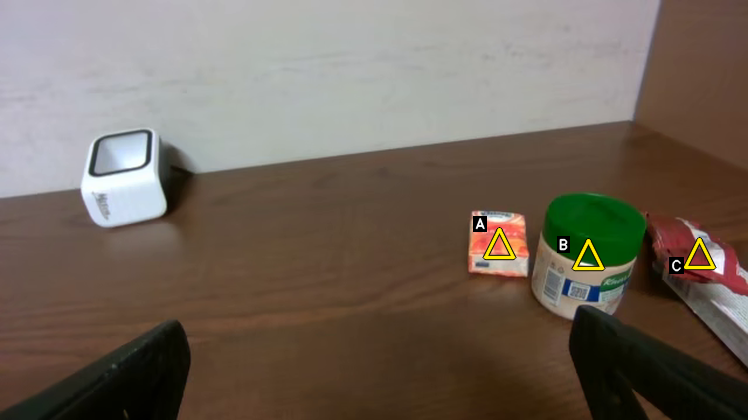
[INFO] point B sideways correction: Right: 6.0in.
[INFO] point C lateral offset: Right: 9.4in.
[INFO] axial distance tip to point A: 9.1in.
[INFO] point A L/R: Right.
